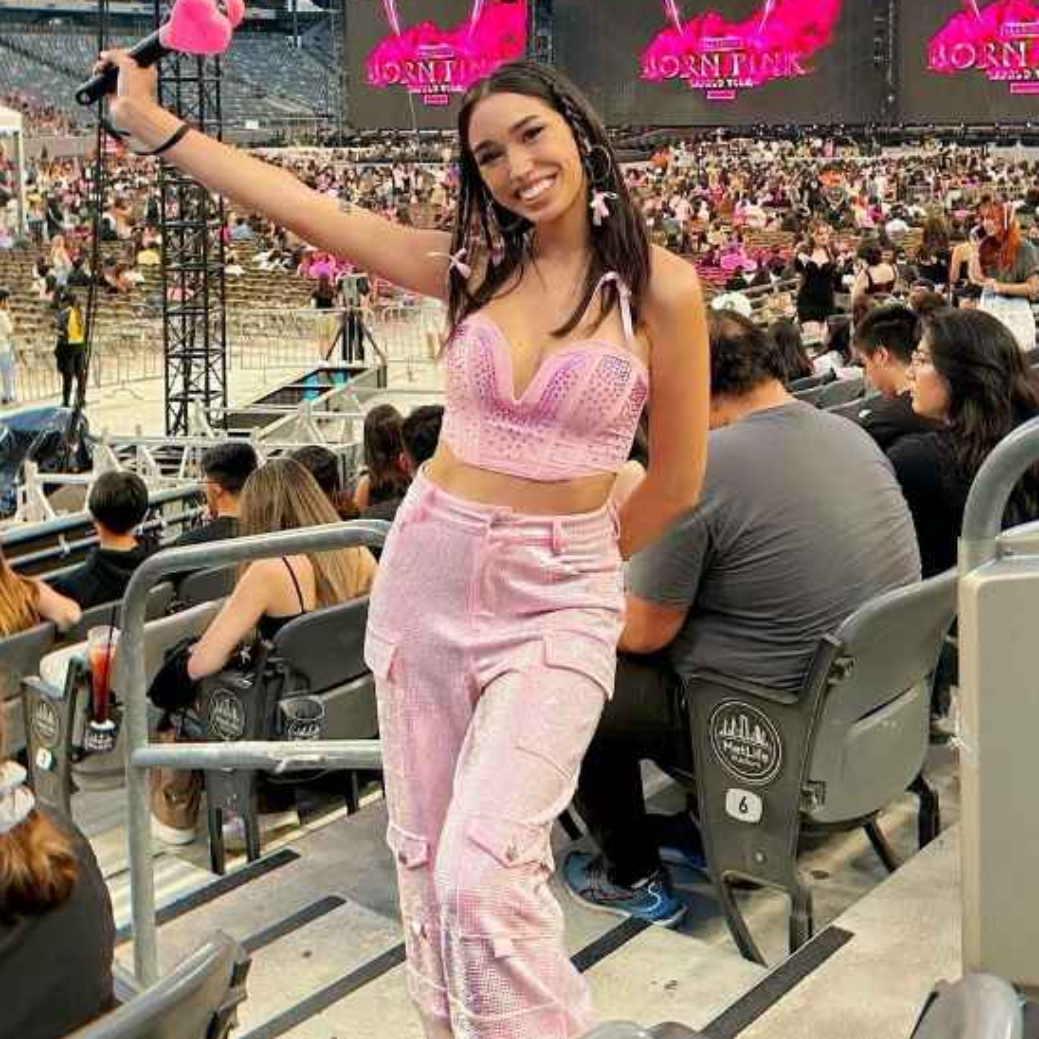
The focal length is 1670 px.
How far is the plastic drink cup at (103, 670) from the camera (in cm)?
314.3
